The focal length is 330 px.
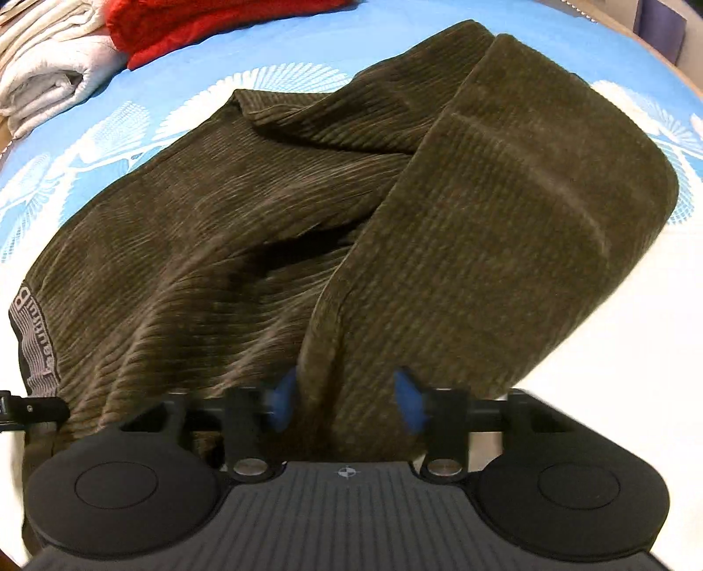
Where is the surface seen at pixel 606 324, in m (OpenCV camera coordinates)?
(0.180, 0.021, 0.177)

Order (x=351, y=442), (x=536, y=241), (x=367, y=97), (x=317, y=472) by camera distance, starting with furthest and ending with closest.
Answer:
(x=367, y=97) > (x=536, y=241) > (x=351, y=442) > (x=317, y=472)

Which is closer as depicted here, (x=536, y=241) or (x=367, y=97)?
(x=536, y=241)

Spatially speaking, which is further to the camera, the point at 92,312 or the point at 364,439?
the point at 92,312

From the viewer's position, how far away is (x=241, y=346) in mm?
181

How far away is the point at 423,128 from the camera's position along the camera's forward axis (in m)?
0.238

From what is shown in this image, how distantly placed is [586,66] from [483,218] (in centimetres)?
49.1

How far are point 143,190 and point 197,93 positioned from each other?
21.1 cm

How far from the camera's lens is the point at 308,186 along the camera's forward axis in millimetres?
213

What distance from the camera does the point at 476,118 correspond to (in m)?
0.224

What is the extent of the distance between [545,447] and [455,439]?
0.071 feet

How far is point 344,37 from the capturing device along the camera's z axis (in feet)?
1.340

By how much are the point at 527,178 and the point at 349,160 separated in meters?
0.137

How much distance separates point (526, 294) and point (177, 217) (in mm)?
272

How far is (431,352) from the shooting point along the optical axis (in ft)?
0.570

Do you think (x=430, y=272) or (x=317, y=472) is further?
(x=430, y=272)

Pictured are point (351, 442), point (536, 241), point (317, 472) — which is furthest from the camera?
point (536, 241)

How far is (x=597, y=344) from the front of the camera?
0.566 ft

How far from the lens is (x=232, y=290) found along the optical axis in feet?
0.608

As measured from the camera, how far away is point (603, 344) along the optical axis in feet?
0.564

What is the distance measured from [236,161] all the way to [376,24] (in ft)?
1.358

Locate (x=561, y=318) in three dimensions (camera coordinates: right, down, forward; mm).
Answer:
(134, 15, 176)

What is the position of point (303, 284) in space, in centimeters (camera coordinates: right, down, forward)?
(-2.8, -0.6, 19.8)
